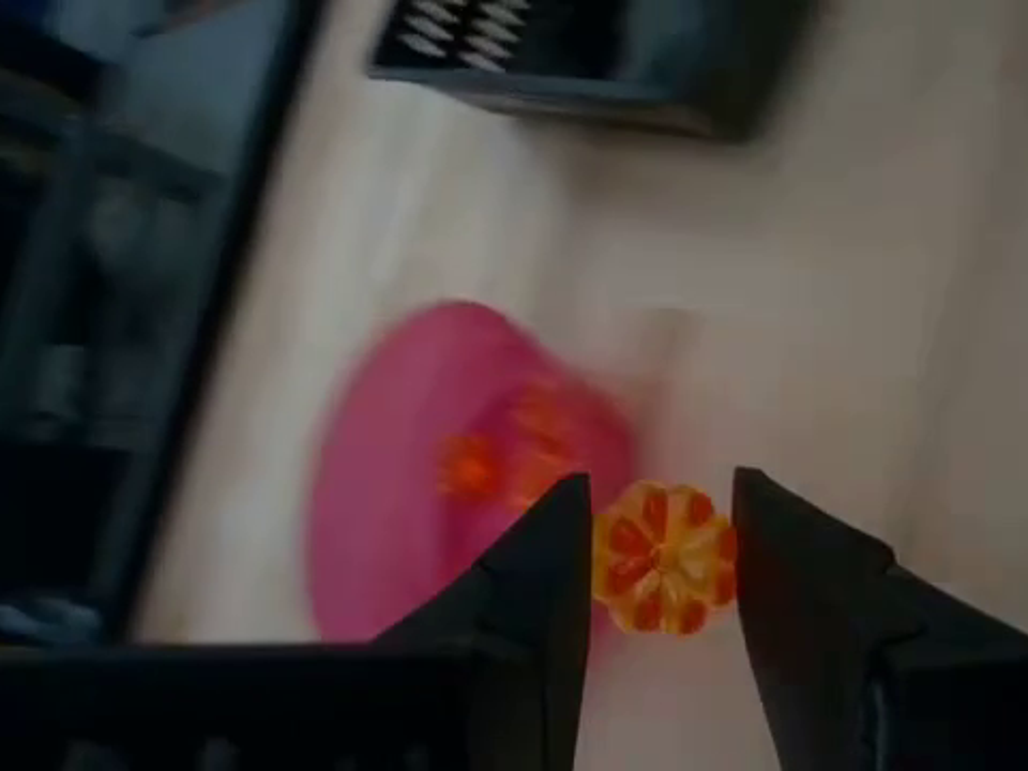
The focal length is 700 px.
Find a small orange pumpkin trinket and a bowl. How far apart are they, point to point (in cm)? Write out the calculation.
Small orange pumpkin trinket: at (660, 560), depth: about 9.9 cm
Bowl: at (437, 504), depth: about 24.6 cm
Gap in the image plane: about 7.1 cm
Depth gap = 24.6 - 9.9 = 14.7 cm
Distance = sqrt(gap in the image plane^2 + depth gap^2) = sqrt(7.1^2 + 14.7^2) = 16.3 cm
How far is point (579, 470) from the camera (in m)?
0.193
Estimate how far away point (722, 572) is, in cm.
9.9
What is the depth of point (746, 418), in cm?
19.2
